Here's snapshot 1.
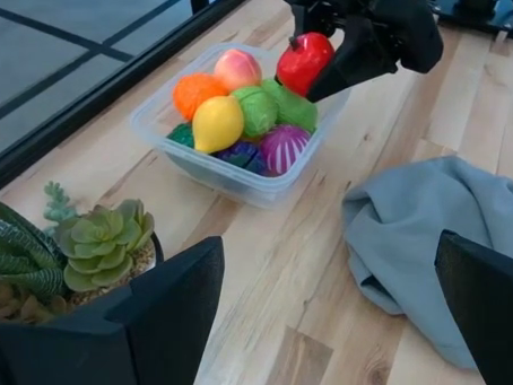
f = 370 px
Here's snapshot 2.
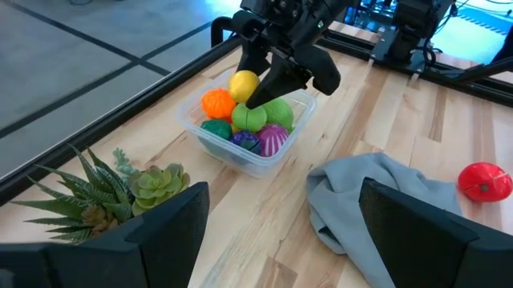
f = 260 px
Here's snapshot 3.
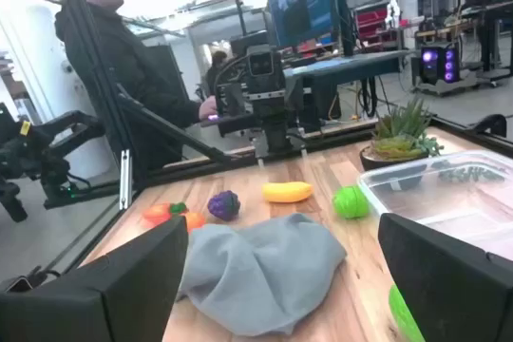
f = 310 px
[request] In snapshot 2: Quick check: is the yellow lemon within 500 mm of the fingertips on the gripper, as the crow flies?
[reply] yep
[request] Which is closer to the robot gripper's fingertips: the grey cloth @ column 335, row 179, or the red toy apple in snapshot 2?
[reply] the grey cloth
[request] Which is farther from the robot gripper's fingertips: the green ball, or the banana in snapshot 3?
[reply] the banana
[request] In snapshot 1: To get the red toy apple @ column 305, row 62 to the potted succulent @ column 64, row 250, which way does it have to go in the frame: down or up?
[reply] down
